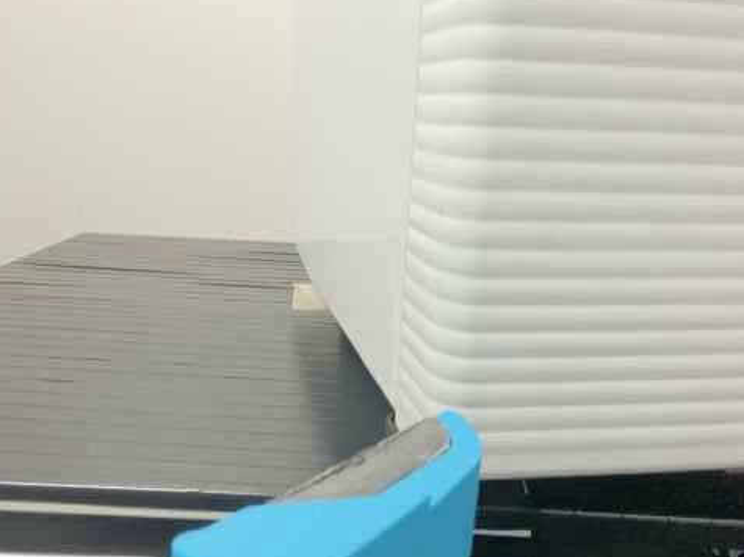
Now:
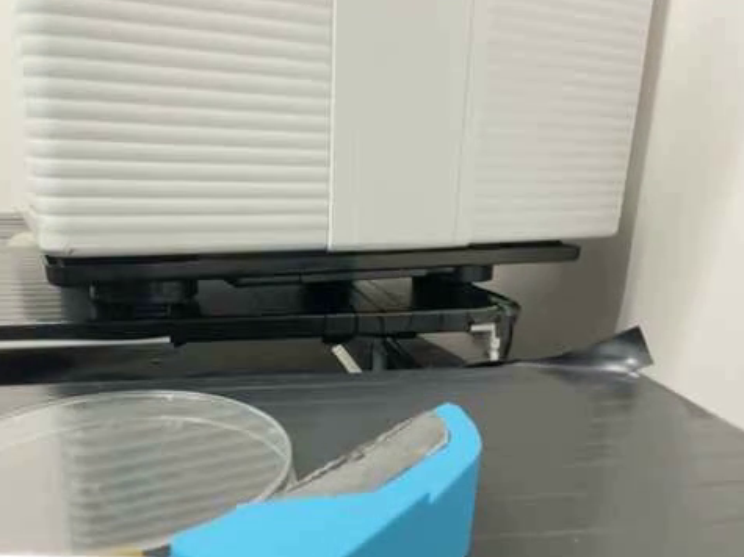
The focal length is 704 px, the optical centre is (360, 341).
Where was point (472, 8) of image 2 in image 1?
out of view
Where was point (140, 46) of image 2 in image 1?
[590, 317]
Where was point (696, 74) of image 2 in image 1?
out of view
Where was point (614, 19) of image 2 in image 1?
out of view
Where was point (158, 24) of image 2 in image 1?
[621, 288]
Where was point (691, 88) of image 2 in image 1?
out of view
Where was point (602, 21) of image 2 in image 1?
out of view
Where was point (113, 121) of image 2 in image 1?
[536, 410]
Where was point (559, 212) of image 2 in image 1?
out of view
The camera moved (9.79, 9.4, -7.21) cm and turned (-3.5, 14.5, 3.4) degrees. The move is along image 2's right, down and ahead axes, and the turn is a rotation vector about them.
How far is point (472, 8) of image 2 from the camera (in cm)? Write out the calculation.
In image 1: out of view, so can't triangulate
Depth ~ 31.2 cm
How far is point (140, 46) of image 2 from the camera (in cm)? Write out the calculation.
In image 1: (590, 317)
Lens distortion: small
Corrected for the turn = (590, 317) rotated by (3.5, -14.5, -3.4) degrees = (402, 268)
Parallax in x = 402 - 140 = 262 px
Pixels from centre = 402 - 360 = 42 px
Depth = (focal length * move right - pixels from centre * move ahead) / parallax = (704 * 9.79 - 42 * (-7.21)) / 262 = (6892.16 - (-302.82)) / 262 = 7194.98 / 262 = 27.5 cm
